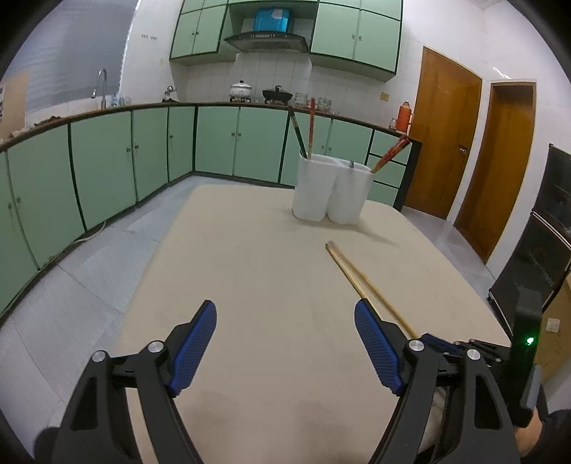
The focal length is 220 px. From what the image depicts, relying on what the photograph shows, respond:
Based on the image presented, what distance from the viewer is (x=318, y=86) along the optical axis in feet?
6.201

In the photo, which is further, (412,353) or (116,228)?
(116,228)

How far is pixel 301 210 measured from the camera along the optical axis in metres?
0.430

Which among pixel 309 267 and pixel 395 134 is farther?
pixel 395 134

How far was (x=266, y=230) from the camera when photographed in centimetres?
38.1

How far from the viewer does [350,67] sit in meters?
1.539

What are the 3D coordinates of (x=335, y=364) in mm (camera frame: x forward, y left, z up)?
(189, -50, -121)

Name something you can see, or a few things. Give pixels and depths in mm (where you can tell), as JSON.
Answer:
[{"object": "white two-cup utensil holder", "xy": [331, 188], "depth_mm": 410}, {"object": "red chopstick", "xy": [311, 129]}, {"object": "beige worktop", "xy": [249, 285], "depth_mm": 265}]

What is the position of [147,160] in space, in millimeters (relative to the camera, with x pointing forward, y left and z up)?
(1346, 1055, 628)

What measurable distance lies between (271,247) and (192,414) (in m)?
0.261

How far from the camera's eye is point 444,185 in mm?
2109

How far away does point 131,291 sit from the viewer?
31.03 inches

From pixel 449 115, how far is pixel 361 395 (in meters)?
2.841

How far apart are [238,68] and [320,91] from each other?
0.991m

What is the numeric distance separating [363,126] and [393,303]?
5.787ft

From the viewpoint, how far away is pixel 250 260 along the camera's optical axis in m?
0.306

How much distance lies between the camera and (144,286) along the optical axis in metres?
0.228

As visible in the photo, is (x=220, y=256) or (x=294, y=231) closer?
(x=220, y=256)
